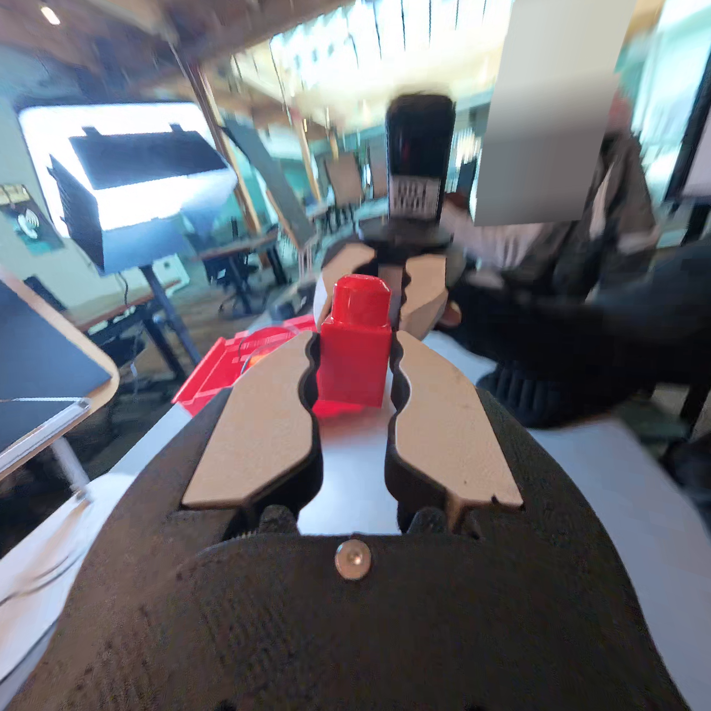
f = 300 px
Q1. closest to cam between the pale table located at [600, 485] and the red block located at [354, 357]?
A1. red block

Q2. Verify: the surface at [649, 113] has smaller depth from the camera than the surface at [447, 385].
A2. No.

Q3. What depth would a depth sensor at the camera report for the surface at [674, 225]? Measure in m. Digits only.
A3. 2.42

Q4. I'm trying to figure out if the surface at [81, 450] or the surface at [262, 24] is closer to the camera. Which?
A4. surface at [81, 450]

Q5. Is the surface at [91, 446] farther from the camera than the surface at [612, 270]?
A5. Yes.

